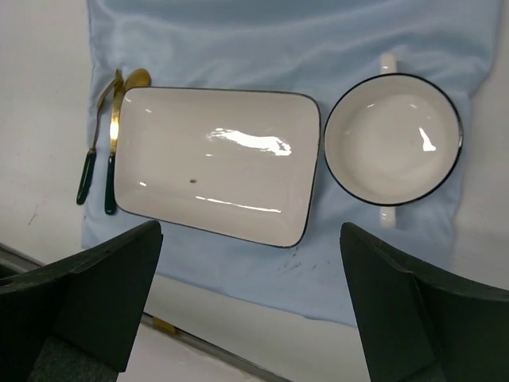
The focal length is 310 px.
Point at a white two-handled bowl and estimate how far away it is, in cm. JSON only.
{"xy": [392, 139], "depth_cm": 28.1}
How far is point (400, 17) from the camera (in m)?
0.273
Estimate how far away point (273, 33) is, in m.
0.324
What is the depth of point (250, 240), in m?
0.329
